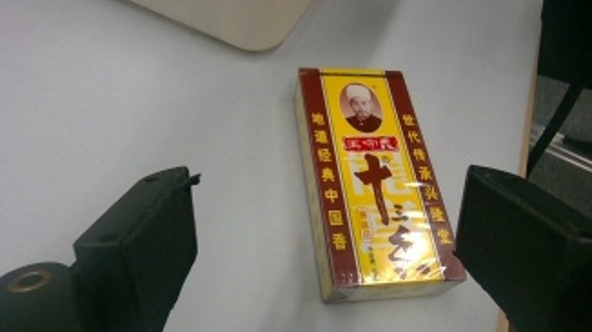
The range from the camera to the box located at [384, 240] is 167mm.
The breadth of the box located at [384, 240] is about 61mm.
